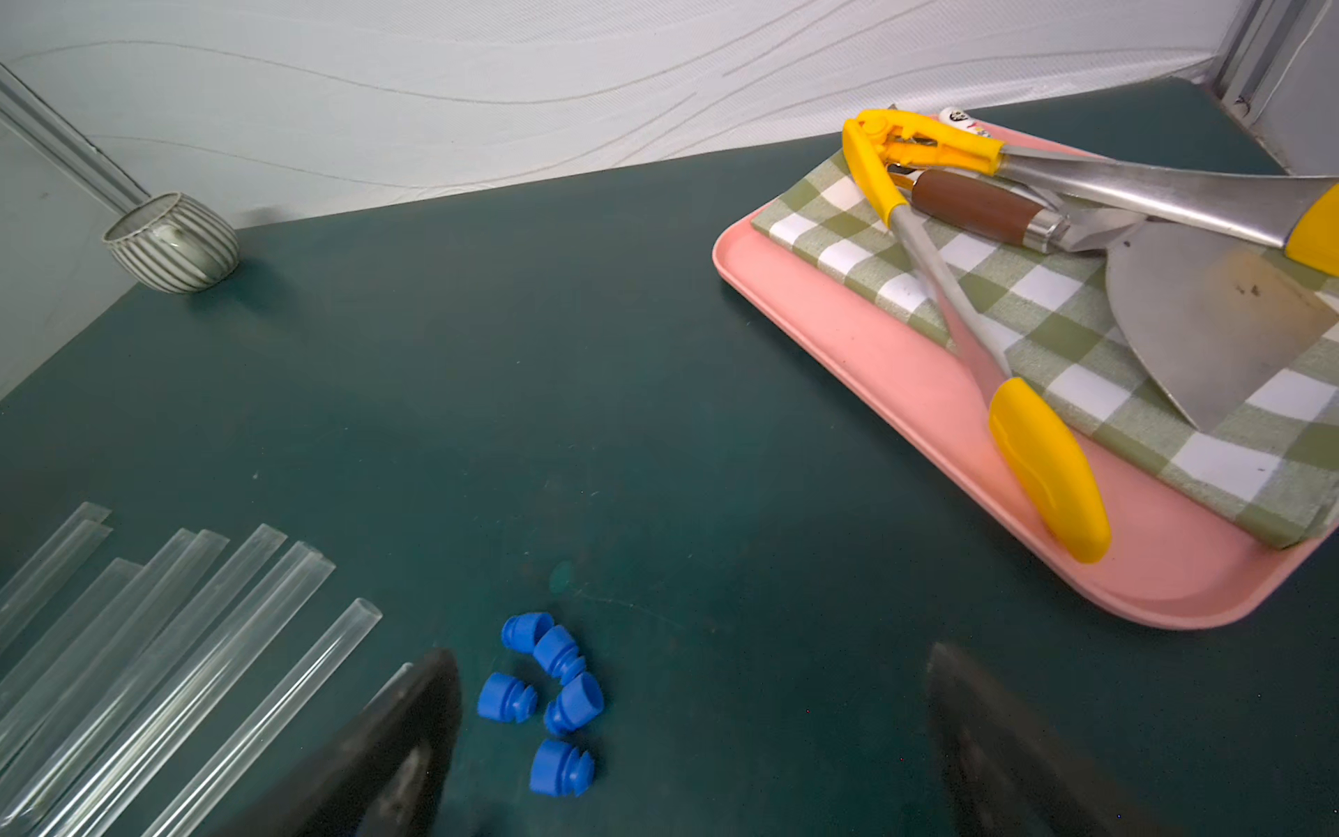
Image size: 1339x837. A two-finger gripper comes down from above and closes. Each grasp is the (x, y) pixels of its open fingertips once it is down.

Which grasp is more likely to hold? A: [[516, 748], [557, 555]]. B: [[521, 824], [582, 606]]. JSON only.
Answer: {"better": "B", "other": "blocked"}

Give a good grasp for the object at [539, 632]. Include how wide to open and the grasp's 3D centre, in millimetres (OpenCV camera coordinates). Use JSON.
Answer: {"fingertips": [[541, 821], [573, 598]], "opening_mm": 77, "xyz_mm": [-54, 115, 201]}

